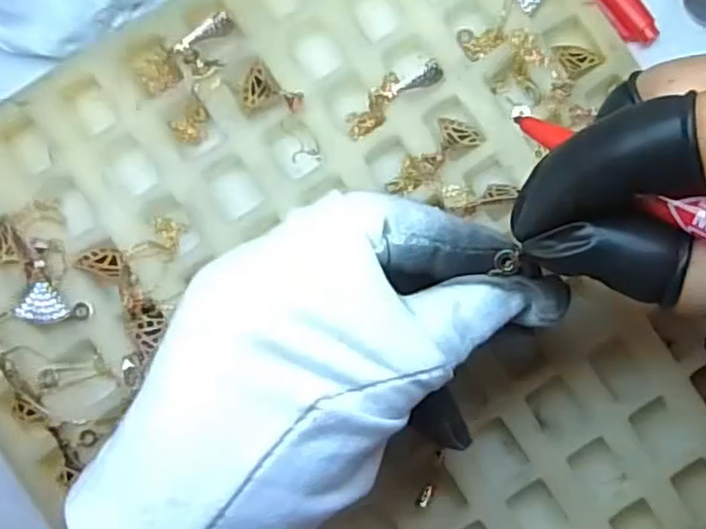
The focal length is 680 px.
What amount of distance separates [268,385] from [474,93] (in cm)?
13.7

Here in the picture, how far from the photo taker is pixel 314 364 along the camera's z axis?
0.159m

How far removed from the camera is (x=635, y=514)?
0.701 ft

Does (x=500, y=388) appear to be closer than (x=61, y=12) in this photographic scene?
Yes

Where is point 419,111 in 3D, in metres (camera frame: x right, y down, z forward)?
(0.025, -0.052, 0.245)

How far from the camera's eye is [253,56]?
0.849ft

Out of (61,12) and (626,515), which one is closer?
(626,515)

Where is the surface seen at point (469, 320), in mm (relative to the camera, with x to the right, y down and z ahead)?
(30, 15, 172)

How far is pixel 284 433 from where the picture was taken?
155mm

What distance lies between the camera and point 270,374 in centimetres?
15.7

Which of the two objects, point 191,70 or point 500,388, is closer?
point 500,388

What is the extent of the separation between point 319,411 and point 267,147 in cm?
12.5

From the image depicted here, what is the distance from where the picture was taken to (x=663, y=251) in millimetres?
150

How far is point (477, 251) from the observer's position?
0.562 feet

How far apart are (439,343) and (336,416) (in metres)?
0.031

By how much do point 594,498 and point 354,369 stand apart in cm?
11.5

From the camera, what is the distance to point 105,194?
257 millimetres

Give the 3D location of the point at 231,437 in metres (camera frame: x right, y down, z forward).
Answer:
(-0.026, 0.039, 0.155)

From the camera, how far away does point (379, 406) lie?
162mm

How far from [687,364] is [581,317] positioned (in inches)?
1.58
